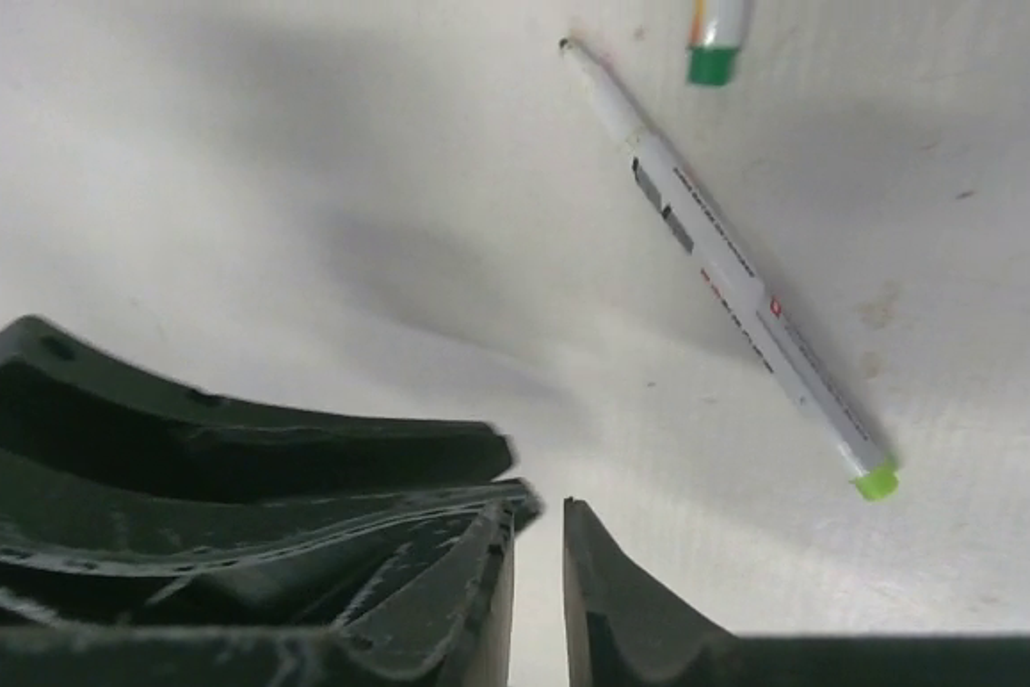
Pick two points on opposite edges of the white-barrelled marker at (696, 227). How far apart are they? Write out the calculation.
Actual span ≈ 13.4 cm
Edge pixels: (564, 39), (886, 495)
Span in pixels = √((886 − 564)² + (495 − 39)²) = 558 px
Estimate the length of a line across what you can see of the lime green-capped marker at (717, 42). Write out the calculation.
Actual span ≈ 1.0 cm
Edge pixels: (691, 39), (743, 45)
Span in pixels = √((743 − 691)² + (45 − 39)²) = 52 px
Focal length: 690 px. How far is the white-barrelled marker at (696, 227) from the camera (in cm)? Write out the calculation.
Distance = focal length × actual span ÷ span in pixels = 690 × 13.4 ÷ 558 = 16.6 cm
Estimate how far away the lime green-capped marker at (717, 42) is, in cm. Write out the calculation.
Distance = focal length × actual span ÷ span in pixels = 690 × 1.0 ÷ 52 = 13.3 cm
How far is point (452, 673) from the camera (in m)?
0.064
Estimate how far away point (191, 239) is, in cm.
29.0
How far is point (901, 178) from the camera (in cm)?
13.9
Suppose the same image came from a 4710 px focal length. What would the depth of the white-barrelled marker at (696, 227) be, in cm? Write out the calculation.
Distance = focal length × actual span ÷ span in pixels = 4710 × 13.4 ÷ 558 = 113.1 cm
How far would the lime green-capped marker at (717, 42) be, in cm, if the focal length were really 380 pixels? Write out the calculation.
Distance = focal length × actual span ÷ span in pixels = 380 × 1.0 ÷ 52 = 7.3 cm
